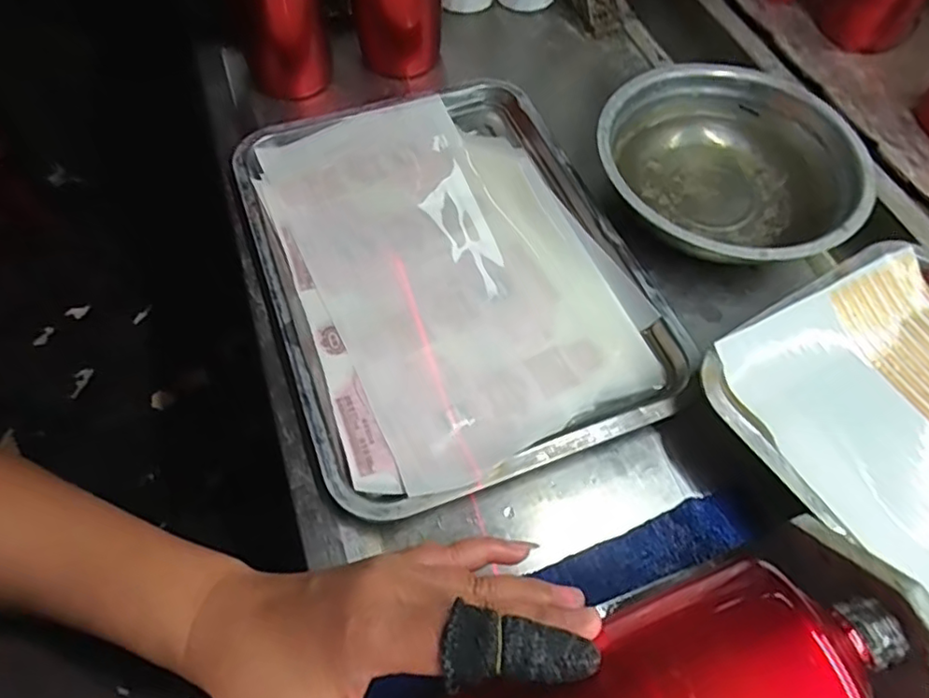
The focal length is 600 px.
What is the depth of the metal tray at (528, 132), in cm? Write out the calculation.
Opposite edges: (321, 110), (474, 500)
Real span ≈ 31.0 cm
Apparent span = √((474 - 321)² + (500 - 110)²) = 419 px
Depth = focal length × real span / apparent span = 600 × 31.0 / 419 = 44.4 cm
